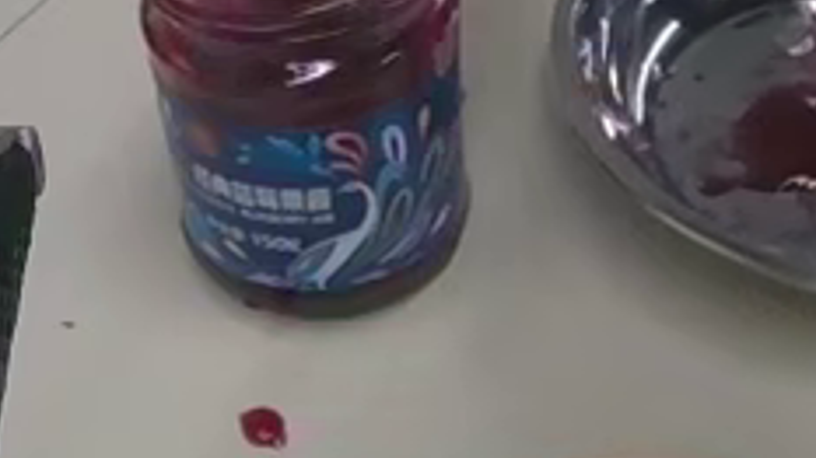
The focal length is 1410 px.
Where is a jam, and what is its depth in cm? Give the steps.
Pixel: (313, 103)
Opposite edges: (155, 78), (456, 63)
Size in pixels = √((456 − 155)² + (78 − 63)²) = 301 px
True size ≈ 5.1 cm
Depth = focal length × true size ÷ size in pixels = 1410 × 5.1 ÷ 301 = 23.9 cm
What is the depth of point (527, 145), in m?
0.301
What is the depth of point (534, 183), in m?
0.291
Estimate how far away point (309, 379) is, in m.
0.255
